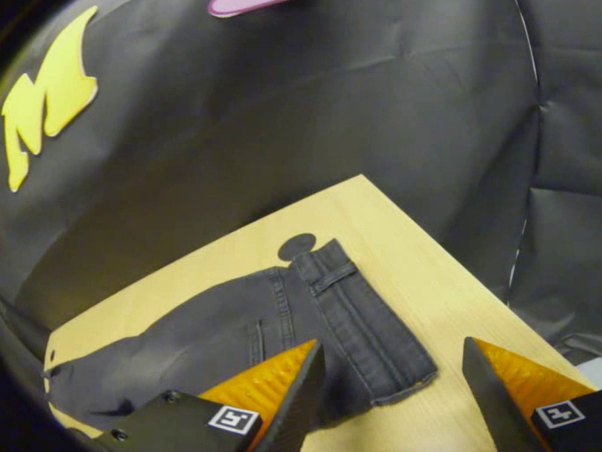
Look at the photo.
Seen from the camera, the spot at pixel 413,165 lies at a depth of 43.6 centimeters.
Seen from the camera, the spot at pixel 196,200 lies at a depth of 45.9 centimeters.
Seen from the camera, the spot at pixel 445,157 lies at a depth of 41.7 centimeters.
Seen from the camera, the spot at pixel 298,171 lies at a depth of 45.0 centimeters.
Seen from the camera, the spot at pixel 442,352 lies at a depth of 15.1 centimeters.
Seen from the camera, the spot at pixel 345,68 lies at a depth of 36.5 centimeters.
